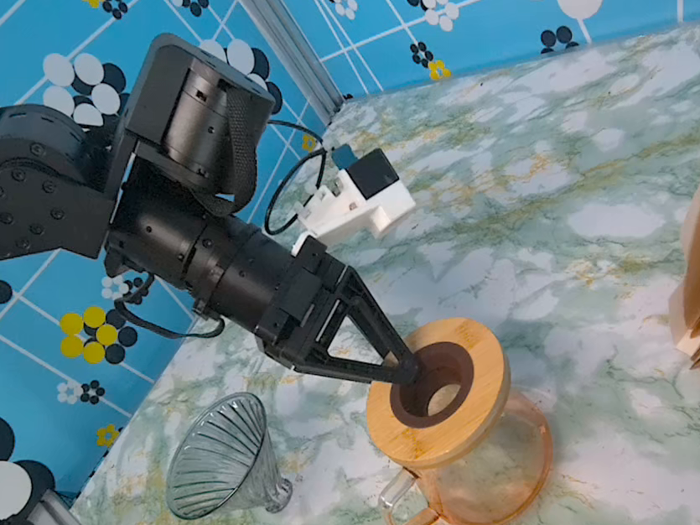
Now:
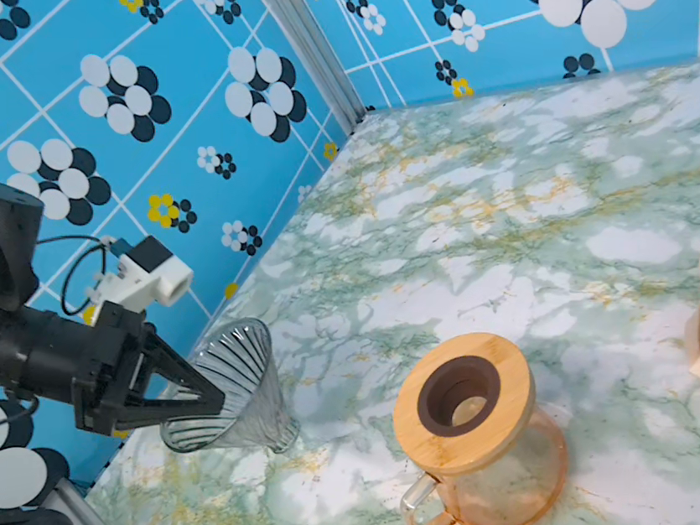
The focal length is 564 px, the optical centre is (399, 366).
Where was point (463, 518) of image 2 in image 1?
[446, 513]
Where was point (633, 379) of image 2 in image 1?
[618, 359]
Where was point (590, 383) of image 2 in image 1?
[574, 366]
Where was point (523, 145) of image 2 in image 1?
[501, 124]
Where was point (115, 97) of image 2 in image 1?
[81, 97]
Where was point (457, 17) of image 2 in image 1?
out of view
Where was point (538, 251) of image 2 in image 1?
[519, 232]
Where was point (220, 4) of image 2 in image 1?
out of view
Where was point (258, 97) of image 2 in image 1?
hidden
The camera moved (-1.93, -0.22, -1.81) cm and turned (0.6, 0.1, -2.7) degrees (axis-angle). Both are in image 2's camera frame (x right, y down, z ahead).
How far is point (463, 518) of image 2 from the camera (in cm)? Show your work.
Match in image 1: (446, 513)
Lens distortion: small, but non-square pixels can throw off triangulation
Estimated depth ≈ 43.1 cm
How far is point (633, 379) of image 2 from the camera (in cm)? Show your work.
Match in image 1: (618, 359)
Lens distortion: small
Corrected for the turn = (618, 359) rotated by (-0.6, -0.1, 2.7) degrees = (617, 375)
Shift in x = 617 - 633 = -16 px
Pixels from centre = 617 - 399 = 218 px
Depth = (focal length × move right - pixels from centre × move ahead) / shift = (564 × (-1.93) - 218 × (-1.81)) / (-16) = (-1088.52 - (-394.58)) / (-16) = -693.94 / (-16) = 43.4 cm
